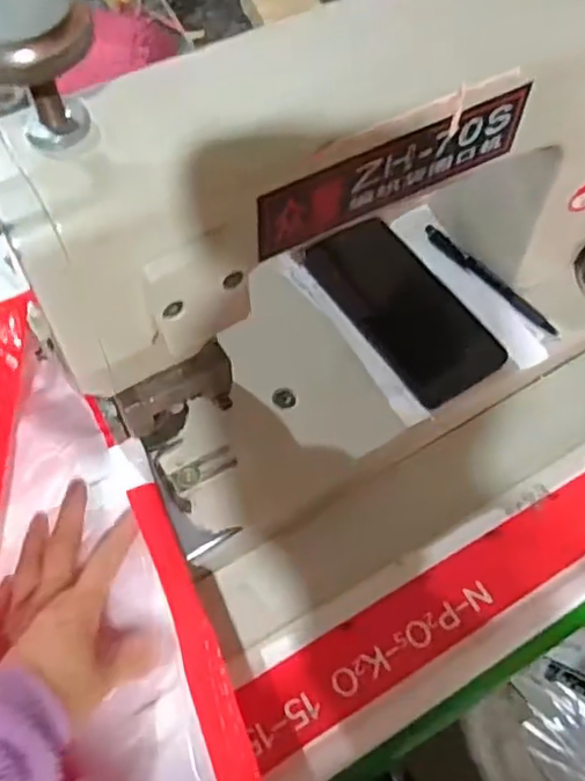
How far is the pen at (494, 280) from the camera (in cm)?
56.1
